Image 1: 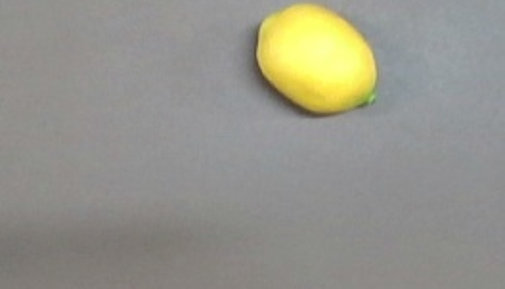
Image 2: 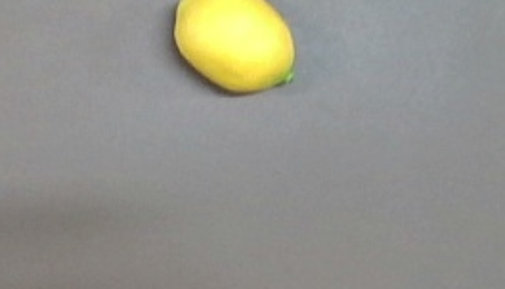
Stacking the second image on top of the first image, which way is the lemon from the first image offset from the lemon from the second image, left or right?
right
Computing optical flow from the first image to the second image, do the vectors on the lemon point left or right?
left
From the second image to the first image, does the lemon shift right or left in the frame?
right
